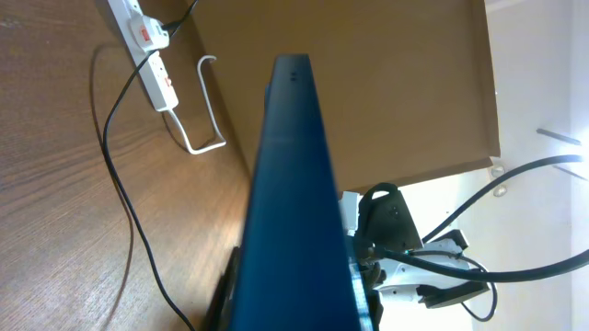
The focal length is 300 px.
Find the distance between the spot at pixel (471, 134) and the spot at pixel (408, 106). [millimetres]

229 mm

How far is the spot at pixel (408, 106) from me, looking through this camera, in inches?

36.6 in

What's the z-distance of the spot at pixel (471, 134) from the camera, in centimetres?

94.8 cm

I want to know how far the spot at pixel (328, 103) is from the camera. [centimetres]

94.1 cm

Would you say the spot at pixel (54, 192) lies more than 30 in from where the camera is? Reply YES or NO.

NO

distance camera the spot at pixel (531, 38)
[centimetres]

247.5 cm

